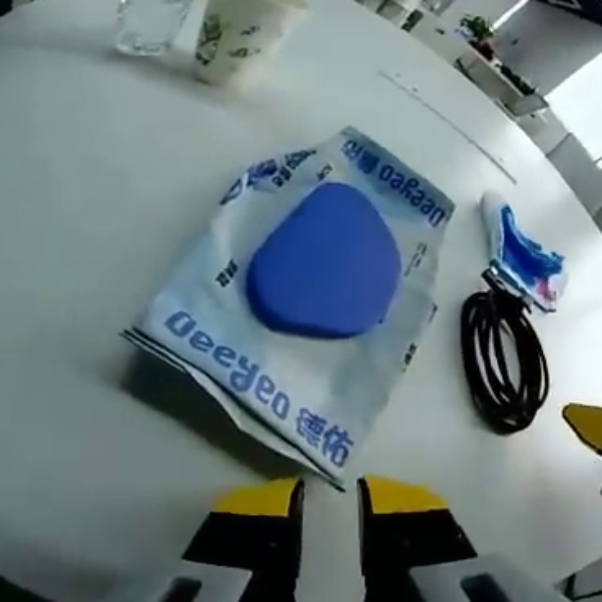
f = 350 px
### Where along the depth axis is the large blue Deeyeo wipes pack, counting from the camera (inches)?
About 5.6 in from the camera.

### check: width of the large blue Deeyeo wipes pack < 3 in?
nope

